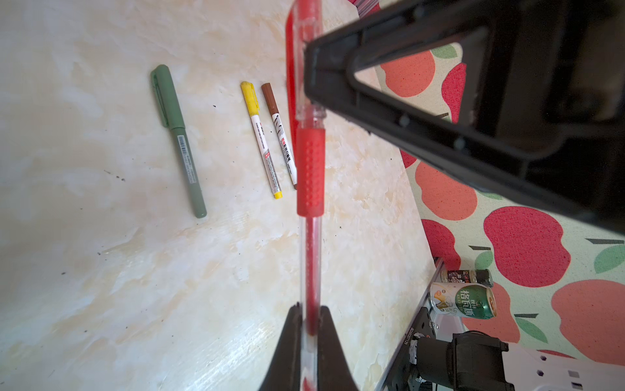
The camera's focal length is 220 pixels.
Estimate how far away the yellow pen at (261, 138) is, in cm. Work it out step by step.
Physical size ≈ 14.0 cm
Endpoints: (245, 82), (279, 198)
Size in the image = sqrt((279 - 245)^2 + (198 - 82)^2) = 121 px
Distance from the camera = focal length * physical size / size in the image = 220 * 14.0 / 121 = 25.5 cm
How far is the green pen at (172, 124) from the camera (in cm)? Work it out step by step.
Physical size ≈ 13.6 cm
Endpoints: (157, 66), (198, 217)
Size in the image = sqrt((198 - 157)^2 + (217 - 66)^2) = 156 px
Distance from the camera = focal length * physical size / size in the image = 220 * 13.6 / 156 = 19.2 cm
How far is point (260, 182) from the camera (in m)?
0.26
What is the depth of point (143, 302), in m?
0.17
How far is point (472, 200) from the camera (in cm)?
56.4
